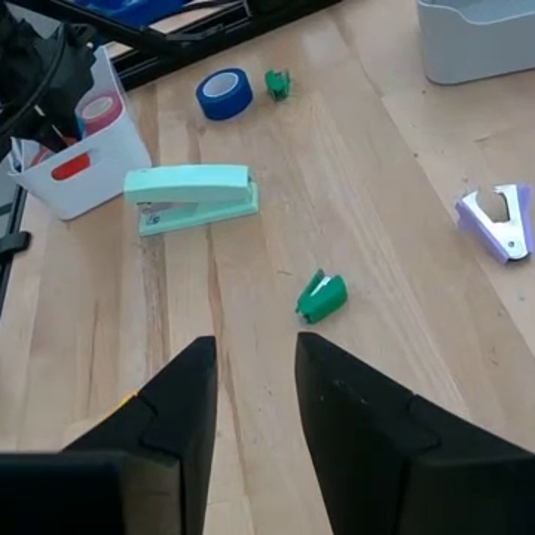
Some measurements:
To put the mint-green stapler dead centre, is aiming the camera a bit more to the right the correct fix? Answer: no
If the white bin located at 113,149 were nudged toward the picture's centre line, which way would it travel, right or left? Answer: right
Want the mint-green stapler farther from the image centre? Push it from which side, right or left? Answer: right
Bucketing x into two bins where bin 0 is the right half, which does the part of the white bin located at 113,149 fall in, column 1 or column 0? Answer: column 1
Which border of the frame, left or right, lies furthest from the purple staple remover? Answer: left
